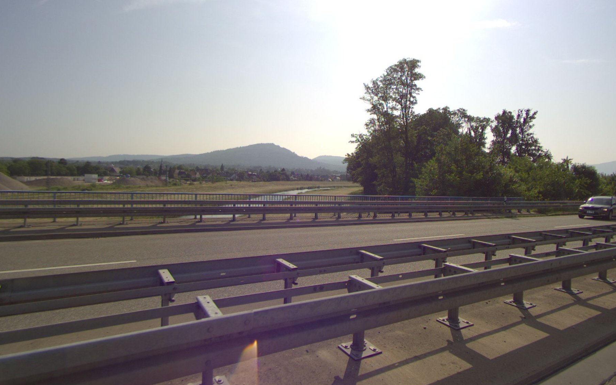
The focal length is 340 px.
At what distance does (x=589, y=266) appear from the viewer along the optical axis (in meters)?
4.68

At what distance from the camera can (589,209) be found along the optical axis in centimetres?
2508

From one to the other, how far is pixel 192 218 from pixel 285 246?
545 centimetres

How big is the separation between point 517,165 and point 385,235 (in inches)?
1450

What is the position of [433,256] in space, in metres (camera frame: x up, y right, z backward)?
(-0.93, 1.89, -5.11)

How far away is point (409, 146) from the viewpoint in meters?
61.8

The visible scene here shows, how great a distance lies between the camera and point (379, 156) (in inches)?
2562

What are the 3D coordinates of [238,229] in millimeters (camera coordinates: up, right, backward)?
(-1303, -2577, -12516)

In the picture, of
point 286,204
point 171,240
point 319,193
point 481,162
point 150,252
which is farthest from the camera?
point 481,162

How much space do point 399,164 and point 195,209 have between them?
5420 cm

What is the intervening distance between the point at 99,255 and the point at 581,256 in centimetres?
901

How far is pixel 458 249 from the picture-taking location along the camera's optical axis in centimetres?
543

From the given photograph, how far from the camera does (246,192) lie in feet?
49.0

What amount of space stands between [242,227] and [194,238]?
111 inches

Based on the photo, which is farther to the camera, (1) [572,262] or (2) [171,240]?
(2) [171,240]

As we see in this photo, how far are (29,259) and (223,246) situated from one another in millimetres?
4191

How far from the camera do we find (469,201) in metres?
22.3

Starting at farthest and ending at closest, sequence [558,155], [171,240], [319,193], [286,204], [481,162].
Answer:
[558,155]
[481,162]
[319,193]
[286,204]
[171,240]

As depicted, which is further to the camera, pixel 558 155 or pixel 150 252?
pixel 558 155

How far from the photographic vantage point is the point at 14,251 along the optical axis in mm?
7972

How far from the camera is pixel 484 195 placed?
24603 millimetres

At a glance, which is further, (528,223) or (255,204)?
(528,223)

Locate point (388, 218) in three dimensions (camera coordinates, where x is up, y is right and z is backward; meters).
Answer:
(-1.28, 4.08, -17.11)
